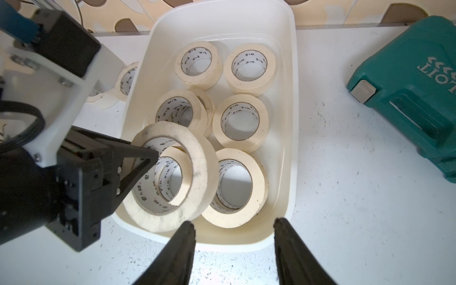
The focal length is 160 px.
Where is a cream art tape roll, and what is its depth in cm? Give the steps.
Pixel: (249, 68)
Edges: (224, 65), (275, 72)
Size in the image = √((275 - 224)² + (72 - 65)²) = 51 px
Real size ≈ 11.9 cm
Depth = focal length · real size / size in the image = 160 · 11.9 / 51 = 37.3 cm
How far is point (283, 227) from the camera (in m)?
0.084
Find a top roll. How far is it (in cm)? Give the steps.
Pixel: (200, 52)
Edges: (185, 46), (214, 84)
Size in the image = √((214 - 185)² + (84 - 46)²) = 48 px
Real size ≈ 12.3 cm
Depth = focal length · real size / size in the image = 160 · 12.3 / 48 = 41.0 cm
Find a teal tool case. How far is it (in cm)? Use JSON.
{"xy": [404, 81], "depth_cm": 28.2}
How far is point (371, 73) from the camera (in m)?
0.296
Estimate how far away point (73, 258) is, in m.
0.345
